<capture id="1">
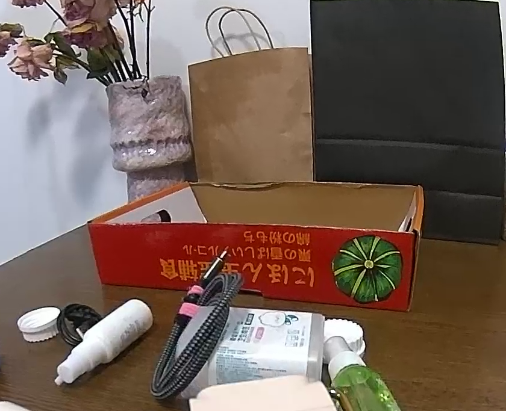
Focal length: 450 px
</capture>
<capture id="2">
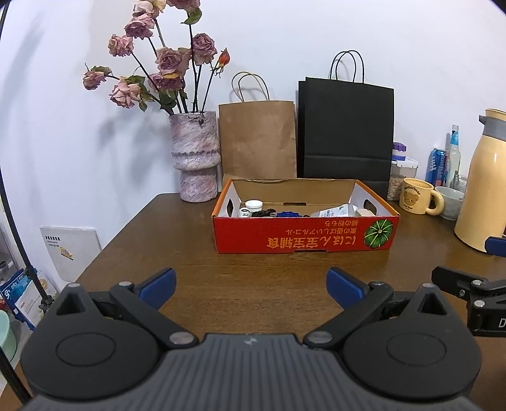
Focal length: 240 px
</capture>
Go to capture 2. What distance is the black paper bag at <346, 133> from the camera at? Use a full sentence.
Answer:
Looking through the camera, the black paper bag at <346, 133> is about 55.0 cm away.
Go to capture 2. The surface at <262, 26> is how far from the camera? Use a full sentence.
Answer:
The estimated depth of the surface at <262, 26> from the camera is 53.4 cm.
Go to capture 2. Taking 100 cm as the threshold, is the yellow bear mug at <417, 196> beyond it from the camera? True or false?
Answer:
False.
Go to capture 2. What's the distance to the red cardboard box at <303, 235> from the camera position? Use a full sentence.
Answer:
The red cardboard box at <303, 235> lies at roughly 38.5 cm from the camera.
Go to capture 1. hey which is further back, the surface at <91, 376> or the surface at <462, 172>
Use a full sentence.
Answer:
Depth comparison of the surface at <91, 376> and the surface at <462, 172>: the farther is the surface at <462, 172>.
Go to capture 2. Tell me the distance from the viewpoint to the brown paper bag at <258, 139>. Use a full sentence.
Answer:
The distance between the lens and the brown paper bag at <258, 139> is 61.4 cm.
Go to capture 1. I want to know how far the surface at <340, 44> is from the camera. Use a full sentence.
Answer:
Along the camera's viewing axis, the surface at <340, 44> is 57.3 cm out.
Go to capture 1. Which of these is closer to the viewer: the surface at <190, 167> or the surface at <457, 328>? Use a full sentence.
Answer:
Between the surface at <190, 167> and the surface at <457, 328>, the one that comes first in depth is the surface at <457, 328>.
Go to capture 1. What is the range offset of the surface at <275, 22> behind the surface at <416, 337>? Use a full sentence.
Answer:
Depth-wise, the surface at <275, 22> exceeds the surface at <416, 337> by 38.4 cm.
